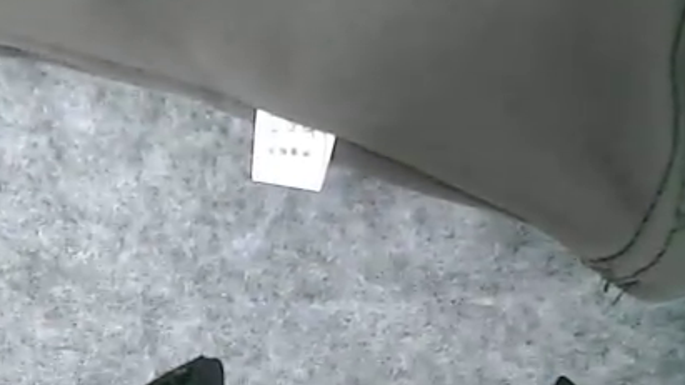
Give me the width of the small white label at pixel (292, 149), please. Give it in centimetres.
1.6 centimetres
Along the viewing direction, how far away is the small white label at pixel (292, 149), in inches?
6.0 inches
